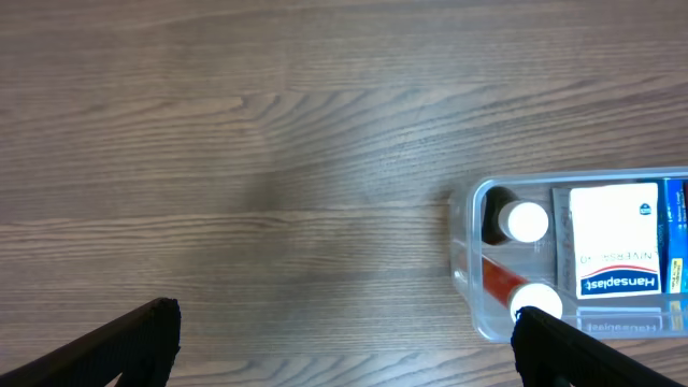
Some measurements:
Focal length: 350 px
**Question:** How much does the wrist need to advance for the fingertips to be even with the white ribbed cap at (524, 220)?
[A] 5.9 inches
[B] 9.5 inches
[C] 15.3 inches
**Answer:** [A] 5.9 inches

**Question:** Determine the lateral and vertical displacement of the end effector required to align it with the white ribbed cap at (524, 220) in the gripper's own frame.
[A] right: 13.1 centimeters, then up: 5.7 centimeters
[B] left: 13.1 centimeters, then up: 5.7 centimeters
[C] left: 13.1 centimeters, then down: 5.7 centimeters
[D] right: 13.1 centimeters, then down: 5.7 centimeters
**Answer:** [D] right: 13.1 centimeters, then down: 5.7 centimeters

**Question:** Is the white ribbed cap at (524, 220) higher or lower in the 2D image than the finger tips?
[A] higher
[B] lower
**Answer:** [A] higher

